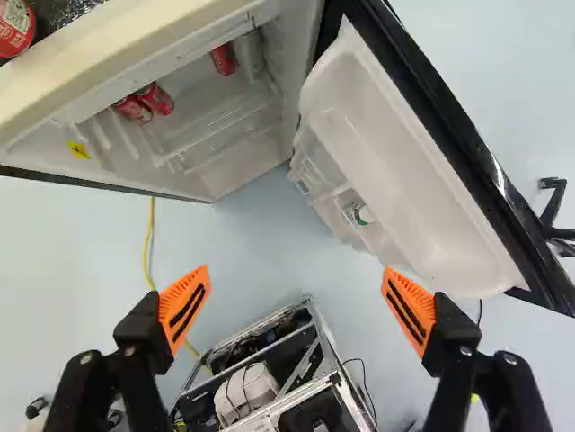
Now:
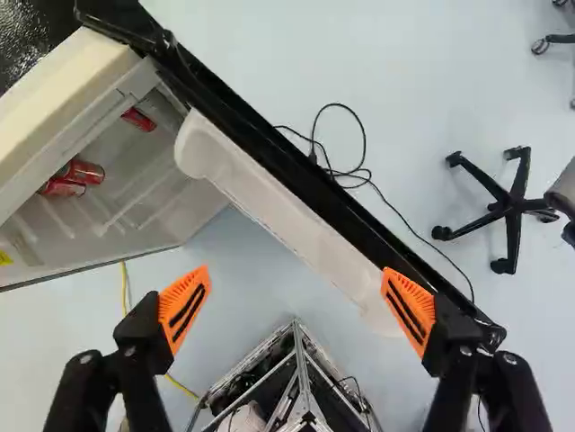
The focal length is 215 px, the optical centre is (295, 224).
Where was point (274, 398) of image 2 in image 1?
[286, 362]
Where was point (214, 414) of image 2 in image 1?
[214, 372]
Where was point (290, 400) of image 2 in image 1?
[311, 363]
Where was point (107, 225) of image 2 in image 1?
[163, 159]
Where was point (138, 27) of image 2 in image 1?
out of view
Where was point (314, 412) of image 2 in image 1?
[340, 375]
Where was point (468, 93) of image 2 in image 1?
[518, 115]
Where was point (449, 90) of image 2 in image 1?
[501, 108]
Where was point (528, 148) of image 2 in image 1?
[564, 181]
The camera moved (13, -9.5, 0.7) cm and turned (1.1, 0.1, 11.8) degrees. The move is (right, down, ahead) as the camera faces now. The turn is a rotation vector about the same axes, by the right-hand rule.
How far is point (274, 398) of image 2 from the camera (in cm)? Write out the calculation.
Match in image 1: (286, 362)
Lens distortion: small
Corrected for the turn = (286, 362) rotated by (-1.1, -0.1, -11.8) degrees = (315, 367)
Disparity in x = 315 - 274 = 41 px
Pixels from centre = 315 - 295 = 20 px
Depth = (focal length * move right - pixels from centre * move ahead) / disparity = (215 * 13 - 20 * 0.7) / 41 = (2795 - 14) / 41 = 2781 / 41 = 67.8 cm
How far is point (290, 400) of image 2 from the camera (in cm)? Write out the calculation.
Match in image 1: (311, 363)
Lens distortion: small
Corrected for the turn = (311, 363) rotated by (-1.1, -0.1, -11.8) degrees = (340, 363)
Disparity in x = 340 - 290 = 50 px
Pixels from centre = 340 - 295 = 45 px
Depth = (focal length * move right - pixels from centre * move ahead) / disparity = (215 * 13 - 45 * 0.7) / 50 = (2795 - 31.5) / 50 = 2763.5 / 50 = 55.3 cm
